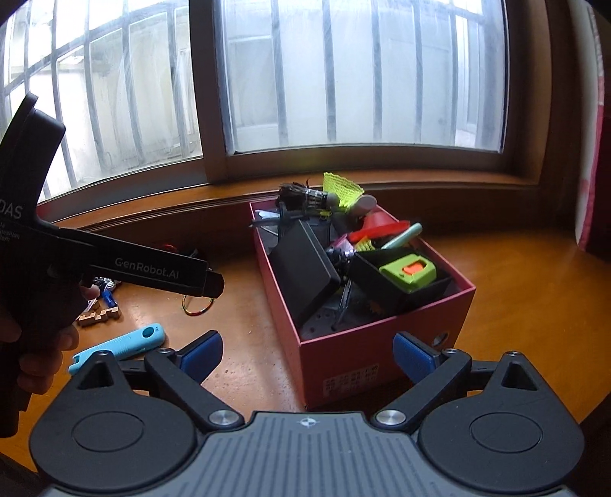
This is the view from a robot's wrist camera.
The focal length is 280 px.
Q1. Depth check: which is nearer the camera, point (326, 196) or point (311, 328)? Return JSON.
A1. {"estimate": "point (311, 328)"}

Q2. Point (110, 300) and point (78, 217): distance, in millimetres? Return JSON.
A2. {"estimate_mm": 293}

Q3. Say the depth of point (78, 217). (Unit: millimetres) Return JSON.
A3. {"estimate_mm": 486}

